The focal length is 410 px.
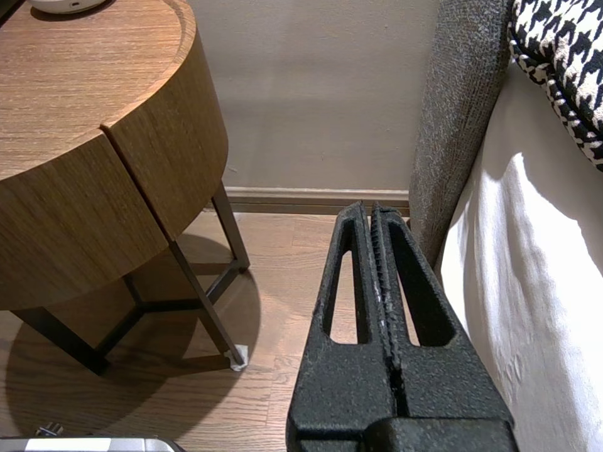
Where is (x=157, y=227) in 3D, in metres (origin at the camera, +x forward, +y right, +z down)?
(0.430, -0.149, 0.002)

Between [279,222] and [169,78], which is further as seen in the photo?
[279,222]

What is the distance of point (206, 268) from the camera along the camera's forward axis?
0.951 metres

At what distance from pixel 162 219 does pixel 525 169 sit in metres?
0.346

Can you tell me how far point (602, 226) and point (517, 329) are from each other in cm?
10.5

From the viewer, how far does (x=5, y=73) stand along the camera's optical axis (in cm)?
42.2

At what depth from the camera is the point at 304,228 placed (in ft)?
3.284

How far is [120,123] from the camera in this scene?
34.3 cm

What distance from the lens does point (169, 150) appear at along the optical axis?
0.399 meters

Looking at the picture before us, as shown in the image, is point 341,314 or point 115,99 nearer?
point 115,99

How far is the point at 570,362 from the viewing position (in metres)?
0.242

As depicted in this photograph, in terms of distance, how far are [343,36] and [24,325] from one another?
86.6 centimetres

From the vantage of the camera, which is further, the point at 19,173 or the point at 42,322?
the point at 42,322

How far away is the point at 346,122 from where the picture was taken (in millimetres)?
716

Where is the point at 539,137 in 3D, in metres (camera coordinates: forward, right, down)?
(0.317, 0.192, -0.071)

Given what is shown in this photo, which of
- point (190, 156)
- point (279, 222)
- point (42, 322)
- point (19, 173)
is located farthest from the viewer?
point (279, 222)

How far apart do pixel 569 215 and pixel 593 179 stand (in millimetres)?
28

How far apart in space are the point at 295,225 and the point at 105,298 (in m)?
0.462

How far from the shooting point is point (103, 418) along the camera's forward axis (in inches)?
29.82

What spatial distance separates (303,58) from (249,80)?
105mm

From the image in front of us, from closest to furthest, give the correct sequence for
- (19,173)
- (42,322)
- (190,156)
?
(19,173) → (190,156) → (42,322)

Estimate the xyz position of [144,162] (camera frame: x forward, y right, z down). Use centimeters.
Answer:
(37.9, -14.4, -5.8)

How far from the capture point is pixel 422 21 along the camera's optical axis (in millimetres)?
568
